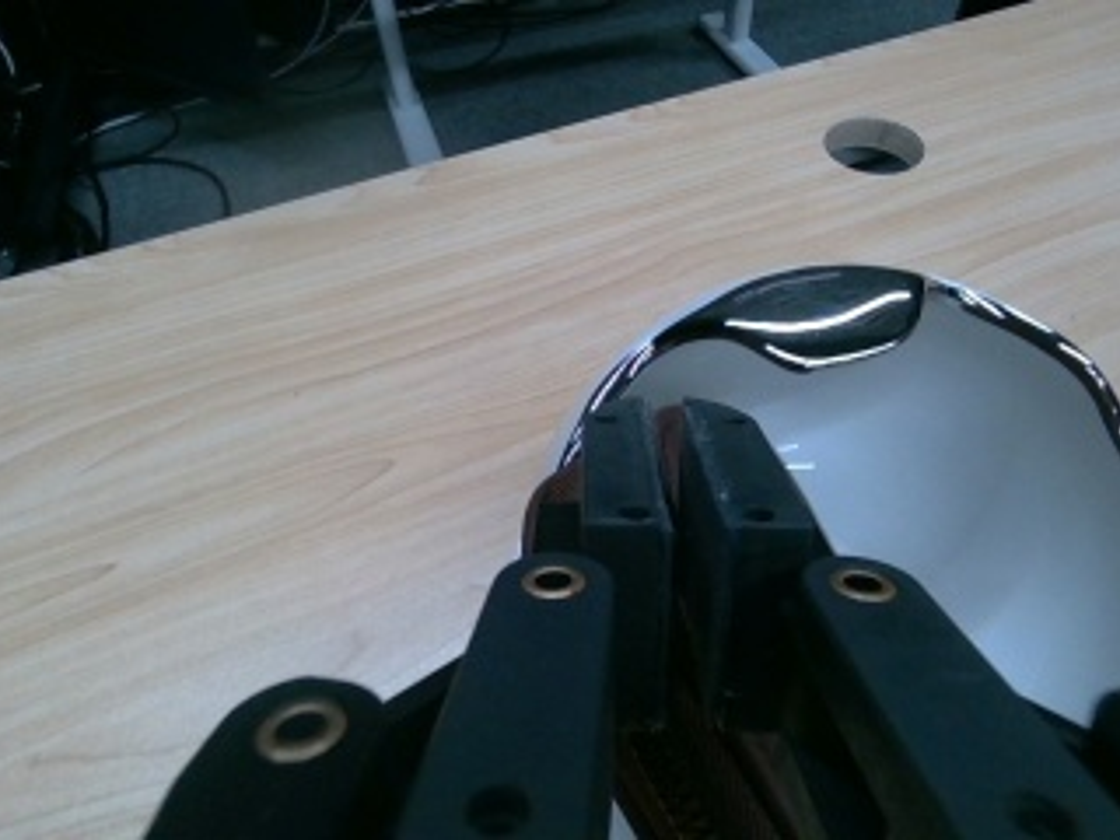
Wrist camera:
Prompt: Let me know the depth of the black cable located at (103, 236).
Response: roughly 1442 millimetres

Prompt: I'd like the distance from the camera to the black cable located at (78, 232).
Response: roughly 1436 millimetres

